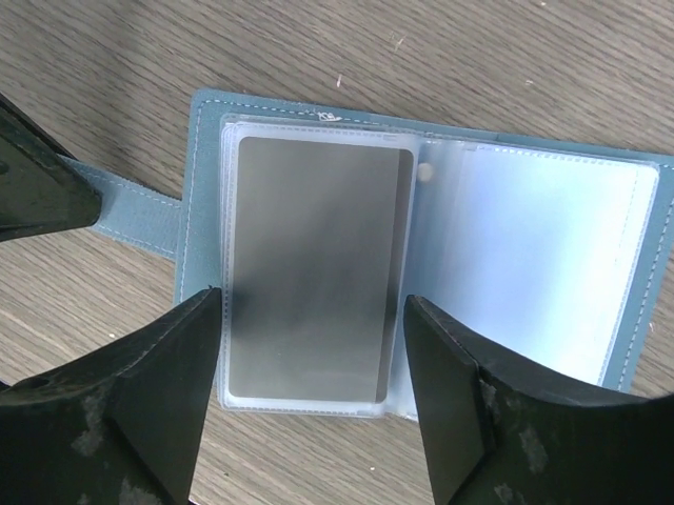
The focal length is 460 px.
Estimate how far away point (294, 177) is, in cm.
13.9
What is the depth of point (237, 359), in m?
0.152
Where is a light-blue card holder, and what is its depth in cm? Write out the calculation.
Pixel: (521, 231)
Edges: (100, 232), (651, 311)
Size in the image = √((651 - 100)² + (311 - 232)²) = 557 px
Real size ≈ 19.6 cm
Depth = focal length · real size / size in the image = 460 · 19.6 / 557 = 16.2 cm
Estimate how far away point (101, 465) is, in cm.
7.0
